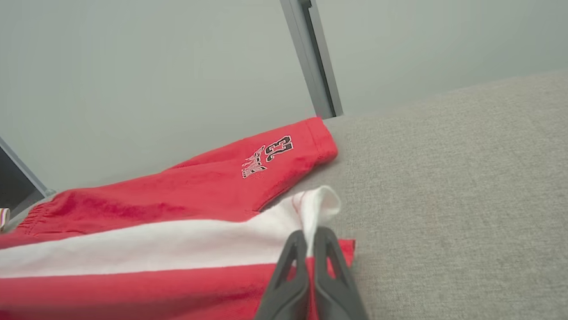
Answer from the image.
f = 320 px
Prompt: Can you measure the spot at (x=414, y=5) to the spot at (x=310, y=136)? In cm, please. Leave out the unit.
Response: 46.7

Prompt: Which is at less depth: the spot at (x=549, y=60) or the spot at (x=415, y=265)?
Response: spot at (x=415, y=265)

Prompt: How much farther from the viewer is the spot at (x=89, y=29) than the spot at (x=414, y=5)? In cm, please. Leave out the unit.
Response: 18.1

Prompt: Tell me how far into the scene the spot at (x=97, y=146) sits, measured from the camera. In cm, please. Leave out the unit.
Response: 100.4

